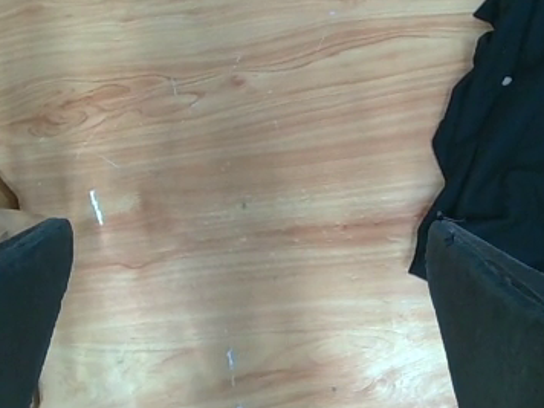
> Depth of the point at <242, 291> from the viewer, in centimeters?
41.3 centimeters or so.
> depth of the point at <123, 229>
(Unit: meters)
About 0.427 meters.
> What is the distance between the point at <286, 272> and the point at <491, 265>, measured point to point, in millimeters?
About 301 millimeters.
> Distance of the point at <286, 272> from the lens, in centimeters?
Its depth is about 41.0 centimeters.
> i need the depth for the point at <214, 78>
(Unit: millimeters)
Depth: 425 millimeters.
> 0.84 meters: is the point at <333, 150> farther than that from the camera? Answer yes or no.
no
